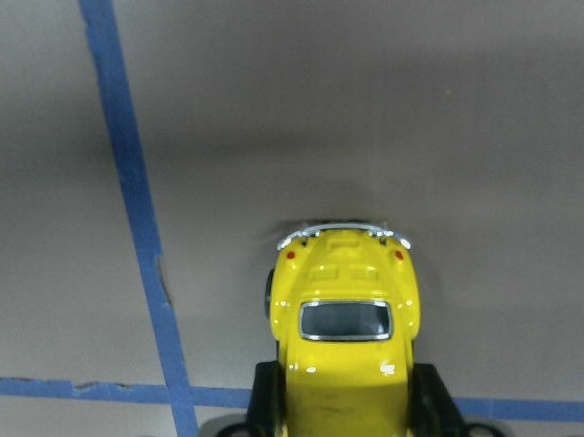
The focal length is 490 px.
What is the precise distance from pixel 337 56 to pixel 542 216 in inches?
3.15

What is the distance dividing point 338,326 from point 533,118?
0.268ft

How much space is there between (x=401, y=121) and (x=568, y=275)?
76 millimetres

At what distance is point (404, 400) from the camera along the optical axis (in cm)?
13.2

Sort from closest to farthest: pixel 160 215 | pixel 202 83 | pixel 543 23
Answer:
pixel 543 23 < pixel 202 83 < pixel 160 215

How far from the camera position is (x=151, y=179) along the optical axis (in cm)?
16.4

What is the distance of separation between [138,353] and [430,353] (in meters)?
0.11

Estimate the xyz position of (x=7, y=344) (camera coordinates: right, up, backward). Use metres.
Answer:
(-0.117, -0.052, -0.204)

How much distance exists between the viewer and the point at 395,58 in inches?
5.39

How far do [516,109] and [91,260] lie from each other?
0.15 metres

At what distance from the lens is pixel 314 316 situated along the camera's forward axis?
13.7cm

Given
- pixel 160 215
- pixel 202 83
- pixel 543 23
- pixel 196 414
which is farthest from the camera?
pixel 196 414

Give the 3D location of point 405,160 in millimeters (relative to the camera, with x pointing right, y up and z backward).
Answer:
(35, 18, -148)

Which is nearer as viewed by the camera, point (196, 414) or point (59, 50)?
point (59, 50)

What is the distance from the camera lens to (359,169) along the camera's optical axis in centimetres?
15.1

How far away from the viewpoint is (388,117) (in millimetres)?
144

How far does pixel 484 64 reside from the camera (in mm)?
134

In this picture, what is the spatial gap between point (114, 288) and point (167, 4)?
0.10 meters

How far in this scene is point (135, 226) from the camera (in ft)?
0.56

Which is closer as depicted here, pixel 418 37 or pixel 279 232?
pixel 418 37

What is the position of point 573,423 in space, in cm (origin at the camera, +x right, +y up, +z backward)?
(10.6, -7.8, -17.9)

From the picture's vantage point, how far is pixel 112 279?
7.19 inches
